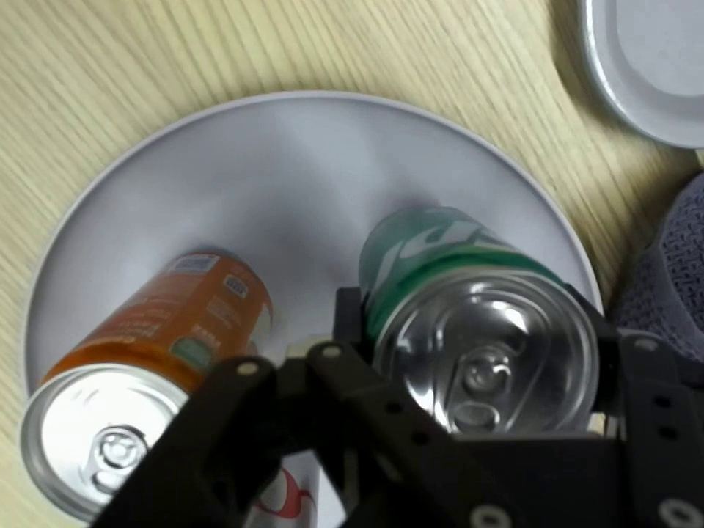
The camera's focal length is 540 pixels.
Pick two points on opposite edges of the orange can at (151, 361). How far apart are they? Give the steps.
Real size ~ 10.9 cm
Endpoints: (33, 481), (247, 266)
Size in the image = sqrt((247 - 33)**2 + (481 - 266)**2) = 303 px
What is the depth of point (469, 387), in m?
0.138
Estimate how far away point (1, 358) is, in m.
0.251
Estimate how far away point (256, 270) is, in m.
0.242
